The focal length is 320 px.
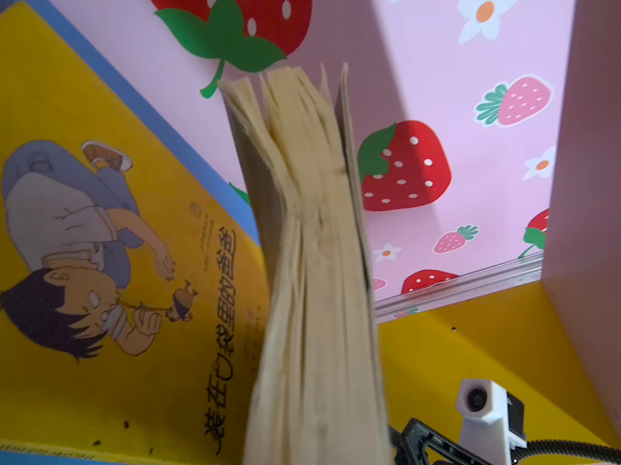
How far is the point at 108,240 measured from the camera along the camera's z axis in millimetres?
142

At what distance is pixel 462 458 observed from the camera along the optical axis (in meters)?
0.189

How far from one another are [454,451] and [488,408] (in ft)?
0.228

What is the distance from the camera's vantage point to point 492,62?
0.403 meters

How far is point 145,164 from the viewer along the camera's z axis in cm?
17.5

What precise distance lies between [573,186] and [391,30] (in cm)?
24.6

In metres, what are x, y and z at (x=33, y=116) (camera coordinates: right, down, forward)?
(-0.112, -0.043, 0.135)

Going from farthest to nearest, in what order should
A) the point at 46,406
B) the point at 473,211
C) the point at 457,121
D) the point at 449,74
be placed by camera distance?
the point at 473,211, the point at 457,121, the point at 449,74, the point at 46,406

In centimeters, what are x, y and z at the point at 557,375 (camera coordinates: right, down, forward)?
(29.1, 15.7, 35.1)

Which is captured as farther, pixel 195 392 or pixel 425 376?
pixel 425 376

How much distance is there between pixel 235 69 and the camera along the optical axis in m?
0.395

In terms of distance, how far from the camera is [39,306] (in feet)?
0.365

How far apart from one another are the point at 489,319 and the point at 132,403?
0.437m

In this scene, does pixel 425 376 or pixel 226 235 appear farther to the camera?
pixel 425 376

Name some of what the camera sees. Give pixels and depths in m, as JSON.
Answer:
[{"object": "yellow book", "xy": [73, 261], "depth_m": 0.127}]

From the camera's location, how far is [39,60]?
145 mm

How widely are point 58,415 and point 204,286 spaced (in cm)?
8.8

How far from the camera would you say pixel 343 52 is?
0.388m
